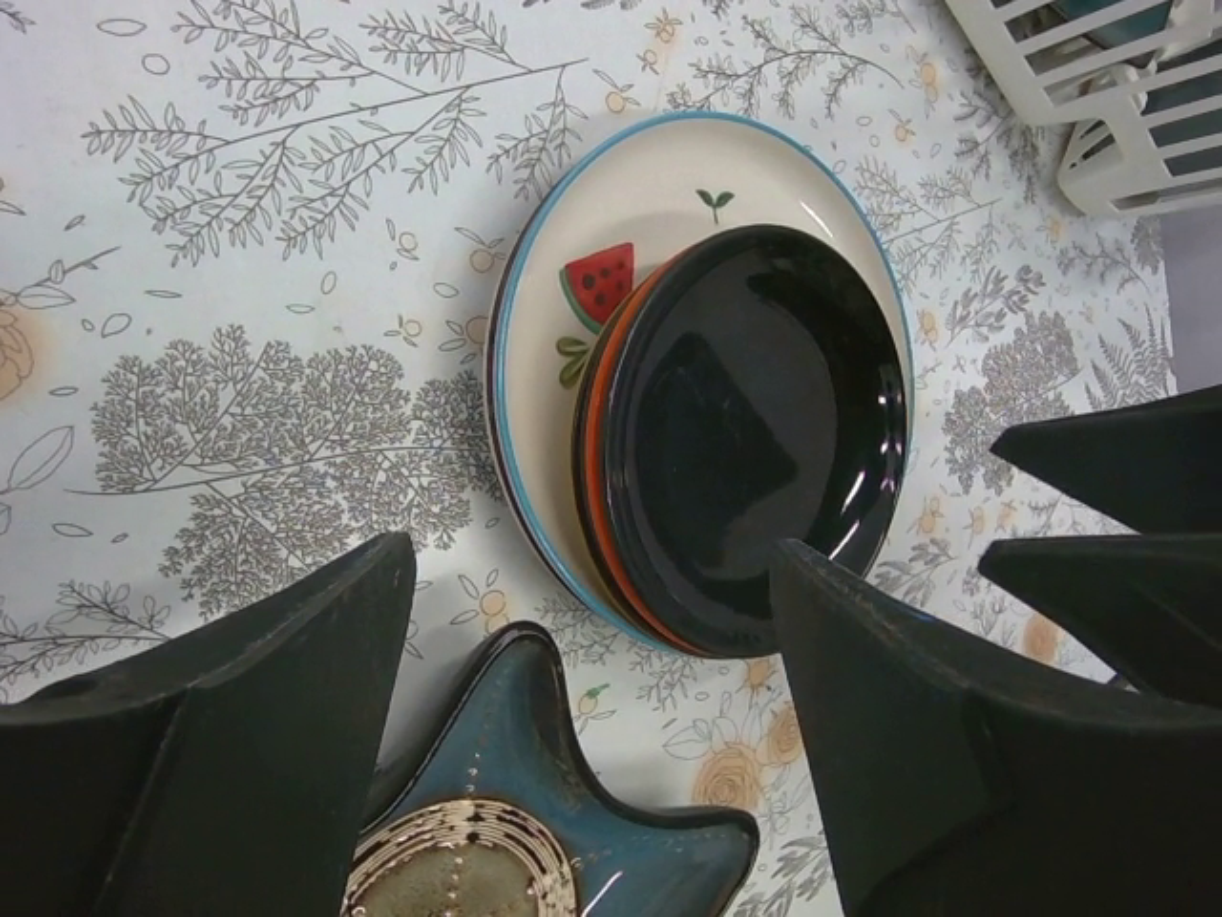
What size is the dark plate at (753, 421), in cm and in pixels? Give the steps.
Actual size ≈ 14.6 cm
Edges: (740, 228), (764, 654)
Size in pixels = √((764 − 740)² + (654 − 228)²) = 427 px
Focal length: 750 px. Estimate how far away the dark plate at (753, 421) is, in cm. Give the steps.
Distance = focal length × actual size ÷ size in pixels = 750 × 14.6 ÷ 427 = 25.6 cm
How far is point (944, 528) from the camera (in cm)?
40.7
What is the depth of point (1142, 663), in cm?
20.6
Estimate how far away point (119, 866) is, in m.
0.063
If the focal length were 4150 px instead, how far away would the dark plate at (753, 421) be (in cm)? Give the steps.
Distance = focal length × actual size ÷ size in pixels = 4150 × 14.6 ÷ 427 = 141.9 cm
